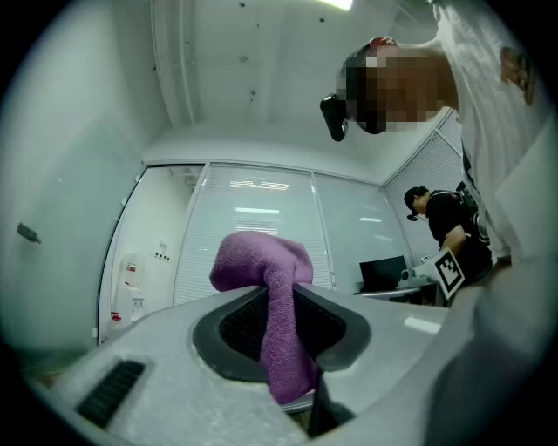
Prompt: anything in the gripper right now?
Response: Yes, a purple fuzzy cloth is at the gripper.

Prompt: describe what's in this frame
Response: A fisheye view of a bright room with glass partitions, a purple cloth at the gripper up front, and two people on the right, one leaning in close and one further back near a monitor.

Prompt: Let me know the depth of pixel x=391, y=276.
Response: 78 centimeters.

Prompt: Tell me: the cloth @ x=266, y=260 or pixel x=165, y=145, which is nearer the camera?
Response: The cloth @ x=266, y=260.

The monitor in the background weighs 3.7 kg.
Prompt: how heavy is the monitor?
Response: The monitor weighs 3.7 kg.

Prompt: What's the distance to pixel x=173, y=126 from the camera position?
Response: 161 centimeters.

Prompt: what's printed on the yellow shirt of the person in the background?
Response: Their shirt is black, not yellow.

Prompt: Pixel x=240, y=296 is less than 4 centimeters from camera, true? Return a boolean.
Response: False

